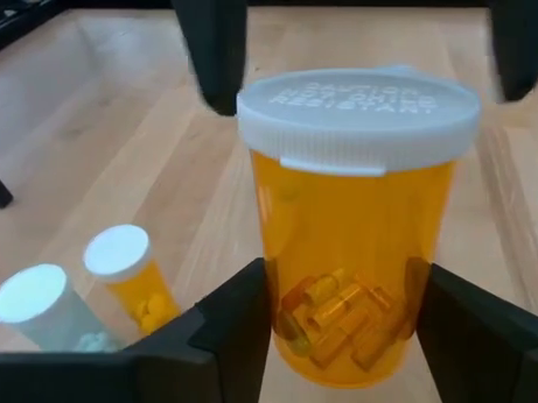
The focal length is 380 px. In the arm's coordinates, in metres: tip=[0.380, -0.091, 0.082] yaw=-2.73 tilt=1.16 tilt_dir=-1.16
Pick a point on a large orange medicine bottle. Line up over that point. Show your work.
Large orange medicine bottle: at (353, 221)
Where the gripper would land: (338, 279)
Gap right in the image ≈ -0.001 m
Gap up in the image ≈ -0.020 m (as if seen from straight overhead; perspective puts the point's pixel above the landing spot)
Image right, in the arm's axes = (cos(yaw), sin(yaw)) = (cos(-2.73), sin(-2.73)) = (-0.916, -0.400)
Image up, in the arm's axes = (-sin(yaw), cos(yaw)) = (0.400, -0.916)
Move = gap right * image right + gap up * image up = -0.001 * (-0.916, -0.400) + (-0.020) * (0.400, -0.916) = (-0.007, 0.019) m
Goal = tip + move = (0.380, -0.091) + (-0.007, 0.019) = (0.373, -0.072) m
Length of the move = sqrt((-0.007)^2 + 0.019^2) = 0.02025 m
Lined up before moving (within 0.02 m)? 0.02025 >= 0.02, so no
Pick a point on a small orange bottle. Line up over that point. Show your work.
Small orange bottle: at (126, 274)
Where the gripper would land: (338, 279)
Gap right in the image ≈ -0.080 m
Gap up in the image ≈ 0.026 m
Image right, in the arm's axes = (cos(yaw), sin(yaw)) = (cos(-2.73), sin(-2.73)) = (-0.916, -0.400)
Image up, in the arm's axes = (-sin(yaw), cos(yaw)) = (0.400, -0.916)
Move = gap right * image right + gap up * image up = -0.080 * (-0.916, -0.400) + 0.026 * (0.400, -0.916) = (0.084, 0.008) m
Goal = tip + move = (0.380, -0.091) + (0.084, 0.008) = (0.464, -0.083) m
Length of the move = sqrt(0.084^2 + 0.008^2) = 0.084 m
Lined up before moving (within 0.02 m)? 0.084 >= 0.02, so no
